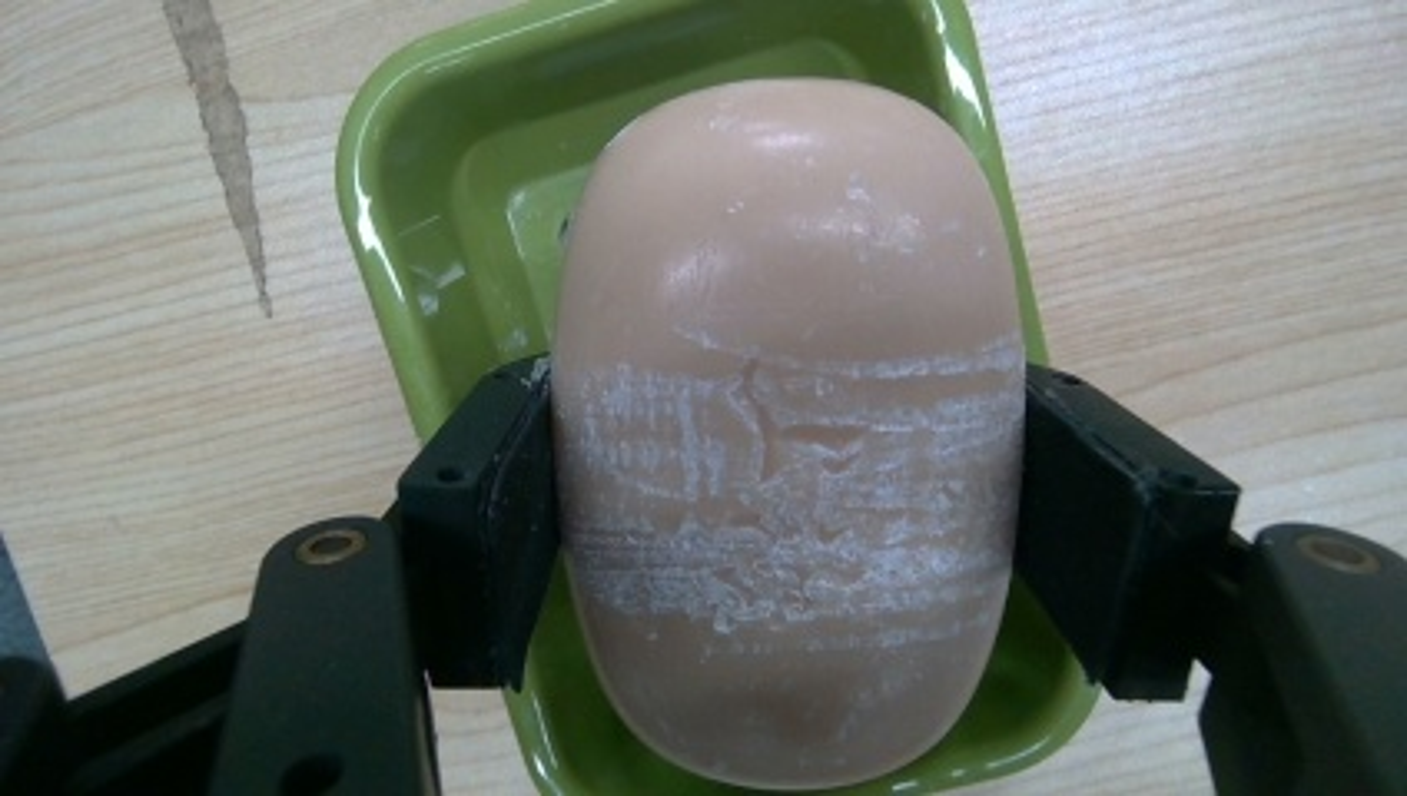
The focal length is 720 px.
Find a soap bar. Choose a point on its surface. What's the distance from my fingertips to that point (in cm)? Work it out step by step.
Where the fingertips would meet: at (768, 411), depth ≈ 11.2 cm
Soap bar: at (788, 356), depth ≈ 6.9 cm
Ahead = object depth − fingertip depth = 6.9 − 11.2 = -4.3 cm
Right of the fingertips ≈ -0.2 cm
Down from the fingertips ≈ -0.6 cm
Distance = √(ahead² + right² + down²) = √((-4.3)² + (-0.2)² + (-0.6)²) = 4.3 cm
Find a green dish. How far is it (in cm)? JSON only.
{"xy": [489, 107], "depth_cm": 11.0}
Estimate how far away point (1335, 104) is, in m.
0.129
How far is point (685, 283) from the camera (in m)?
0.070
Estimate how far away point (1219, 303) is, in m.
0.134
